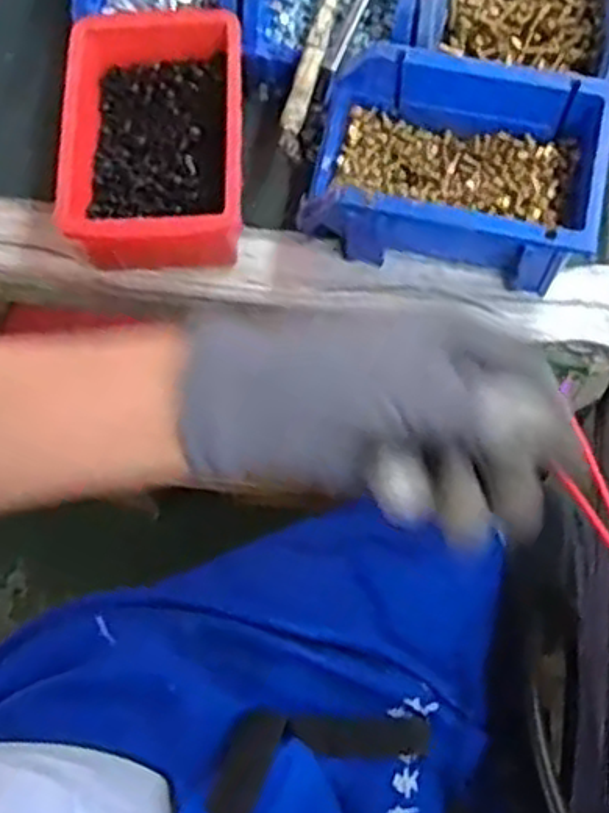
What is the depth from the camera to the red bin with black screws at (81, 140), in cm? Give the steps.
Opposite edges: (150, 11), (150, 269)
Real size across the view ≈ 15.0 cm
Size in the image = 269 − 11 = 258 px
Focal length ≈ 960 px
Depth = focal length × real size ÷ size in the image = 960 × 15.0 ÷ 258 = 55.8 cm
